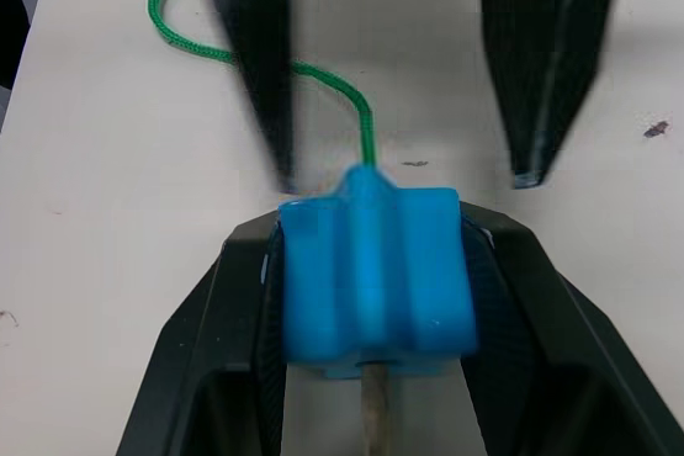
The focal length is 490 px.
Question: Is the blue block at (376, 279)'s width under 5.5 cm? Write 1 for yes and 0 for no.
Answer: 1

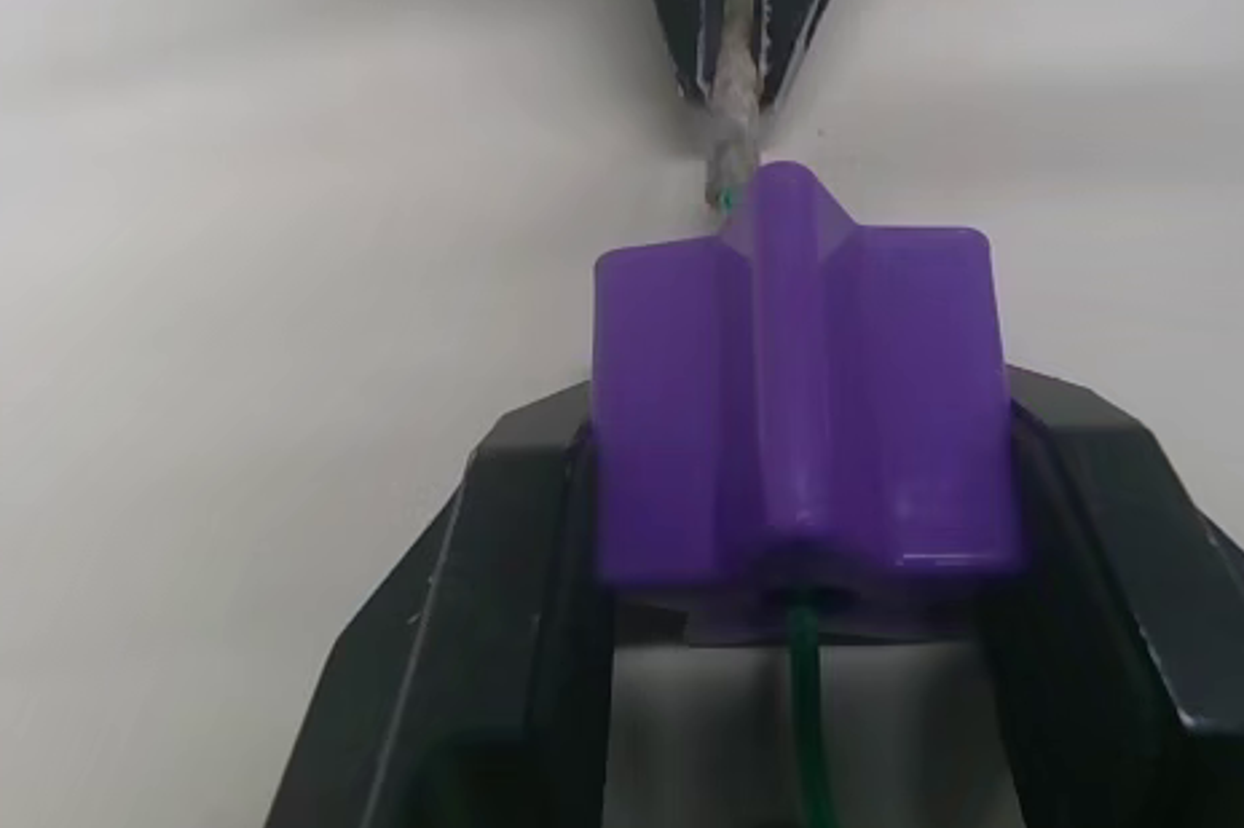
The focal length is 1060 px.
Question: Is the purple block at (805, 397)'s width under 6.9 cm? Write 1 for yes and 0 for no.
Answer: 1

